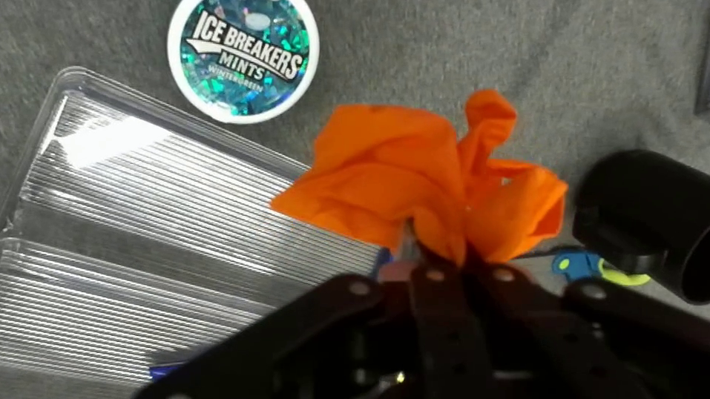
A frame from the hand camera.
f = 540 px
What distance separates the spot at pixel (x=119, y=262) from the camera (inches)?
Depth: 12.2 inches.
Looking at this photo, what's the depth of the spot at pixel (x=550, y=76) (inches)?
Its depth is about 14.7 inches.
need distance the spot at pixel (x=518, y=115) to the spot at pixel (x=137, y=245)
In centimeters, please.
Looks like 26.1 centimeters.
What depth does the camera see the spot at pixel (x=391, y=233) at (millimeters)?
160 millimeters, roughly.
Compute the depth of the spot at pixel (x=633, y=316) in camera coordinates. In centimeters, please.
Its depth is about 11.3 centimeters.
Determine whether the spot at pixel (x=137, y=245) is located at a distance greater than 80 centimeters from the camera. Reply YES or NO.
NO
